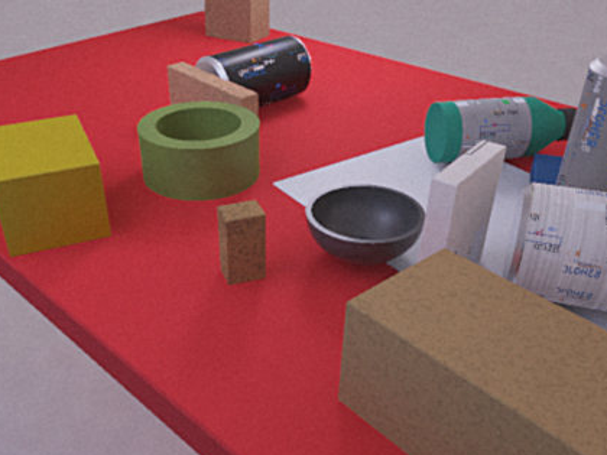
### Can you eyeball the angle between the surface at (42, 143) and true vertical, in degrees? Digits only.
90

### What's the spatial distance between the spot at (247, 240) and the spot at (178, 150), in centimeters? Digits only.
13.4

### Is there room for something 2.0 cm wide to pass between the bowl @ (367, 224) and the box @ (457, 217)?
Nope.

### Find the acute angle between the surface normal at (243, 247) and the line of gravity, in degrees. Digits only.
90

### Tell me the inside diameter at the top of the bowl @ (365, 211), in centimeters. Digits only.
7.7

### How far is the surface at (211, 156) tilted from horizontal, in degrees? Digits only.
90

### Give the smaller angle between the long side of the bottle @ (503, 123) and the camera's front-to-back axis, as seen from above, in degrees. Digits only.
78

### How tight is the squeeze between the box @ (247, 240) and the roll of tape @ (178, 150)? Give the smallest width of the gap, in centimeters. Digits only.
10.3

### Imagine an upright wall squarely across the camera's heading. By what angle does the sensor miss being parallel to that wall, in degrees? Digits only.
31

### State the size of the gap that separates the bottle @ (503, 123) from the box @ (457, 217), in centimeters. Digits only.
13.1

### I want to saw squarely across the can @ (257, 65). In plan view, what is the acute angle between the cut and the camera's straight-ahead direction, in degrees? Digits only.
43

